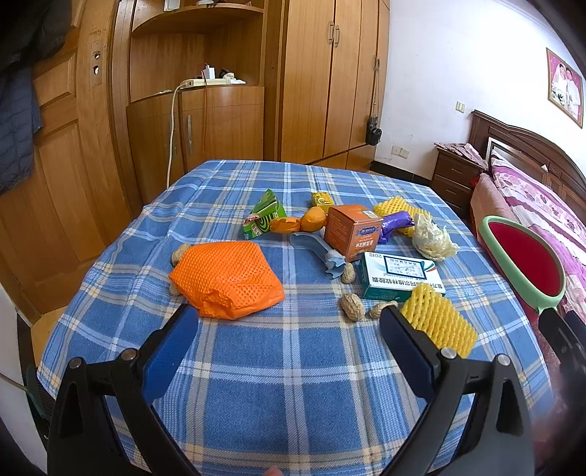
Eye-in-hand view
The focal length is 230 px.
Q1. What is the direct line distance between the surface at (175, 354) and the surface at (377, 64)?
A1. 209 centimetres.

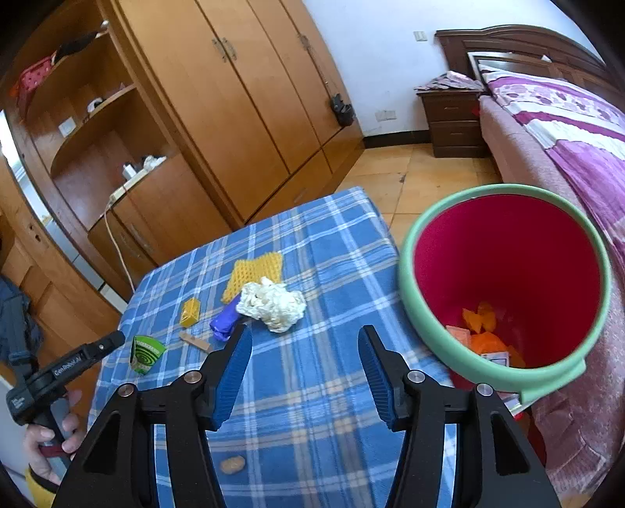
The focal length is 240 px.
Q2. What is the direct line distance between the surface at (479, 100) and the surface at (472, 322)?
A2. 154 centimetres.

